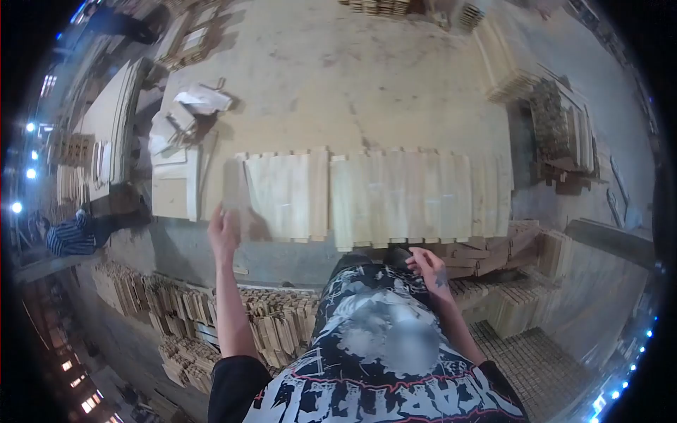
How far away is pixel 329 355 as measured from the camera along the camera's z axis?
0.251 meters

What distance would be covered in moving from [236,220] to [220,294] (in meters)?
0.198

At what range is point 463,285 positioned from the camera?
1.110 m

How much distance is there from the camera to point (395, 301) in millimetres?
352

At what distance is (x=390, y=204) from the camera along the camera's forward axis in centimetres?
52.2

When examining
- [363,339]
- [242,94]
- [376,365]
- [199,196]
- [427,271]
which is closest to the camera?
[376,365]

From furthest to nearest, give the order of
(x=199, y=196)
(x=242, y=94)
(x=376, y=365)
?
(x=199, y=196), (x=242, y=94), (x=376, y=365)

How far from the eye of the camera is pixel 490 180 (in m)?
0.483

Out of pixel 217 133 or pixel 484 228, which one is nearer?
pixel 484 228

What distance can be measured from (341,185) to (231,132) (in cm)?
36.8

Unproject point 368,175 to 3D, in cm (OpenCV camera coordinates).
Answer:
(7.5, -9.8, 52.1)

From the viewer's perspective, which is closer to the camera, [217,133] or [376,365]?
[376,365]

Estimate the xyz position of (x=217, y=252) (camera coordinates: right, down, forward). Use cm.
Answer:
(-27.5, 8.5, 44.0)

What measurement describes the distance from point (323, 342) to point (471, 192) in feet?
1.647

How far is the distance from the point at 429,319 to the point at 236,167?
1.891ft

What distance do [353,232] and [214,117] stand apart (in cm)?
54.7

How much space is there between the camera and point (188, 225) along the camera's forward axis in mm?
1698

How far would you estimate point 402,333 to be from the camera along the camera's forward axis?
29.1cm

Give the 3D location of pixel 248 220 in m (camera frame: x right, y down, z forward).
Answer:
(-0.251, 0.014, 0.576)

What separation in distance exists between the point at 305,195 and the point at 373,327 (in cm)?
36.1

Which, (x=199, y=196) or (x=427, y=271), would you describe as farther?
(x=199, y=196)

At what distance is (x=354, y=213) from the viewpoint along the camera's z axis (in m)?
0.535

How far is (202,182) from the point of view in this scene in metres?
0.578
